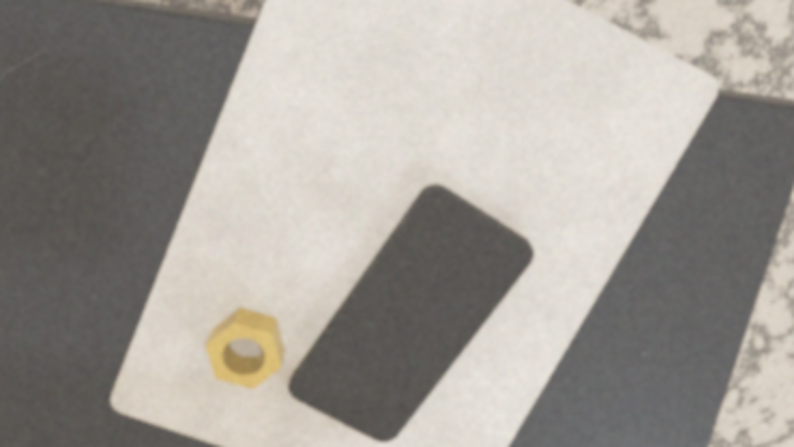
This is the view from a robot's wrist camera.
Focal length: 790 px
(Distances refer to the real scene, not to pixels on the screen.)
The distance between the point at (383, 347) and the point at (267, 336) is 0.068 m.
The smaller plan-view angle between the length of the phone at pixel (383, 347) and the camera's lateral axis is 57 deg.
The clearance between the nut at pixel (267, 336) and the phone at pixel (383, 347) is 0.011 m.
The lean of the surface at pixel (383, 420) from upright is 90 deg.
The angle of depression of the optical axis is 69 deg.
